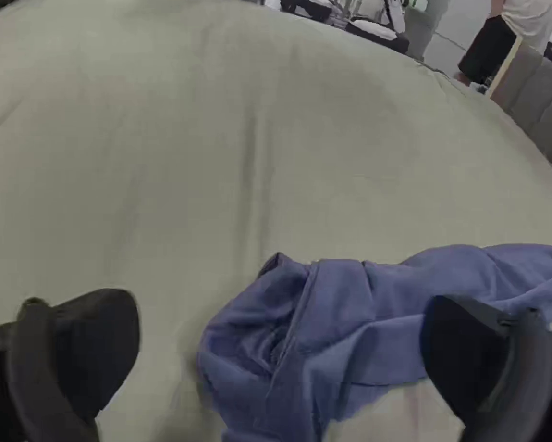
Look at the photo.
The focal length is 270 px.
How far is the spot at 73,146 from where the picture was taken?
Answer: Roughly 19.3 cm
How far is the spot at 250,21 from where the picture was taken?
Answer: Roughly 54.8 cm
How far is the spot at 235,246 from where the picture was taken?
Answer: Roughly 19.2 cm
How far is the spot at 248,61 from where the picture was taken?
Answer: Roughly 38.6 cm
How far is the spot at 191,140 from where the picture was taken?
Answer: Roughly 24.1 cm
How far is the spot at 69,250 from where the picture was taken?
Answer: Roughly 14.8 cm
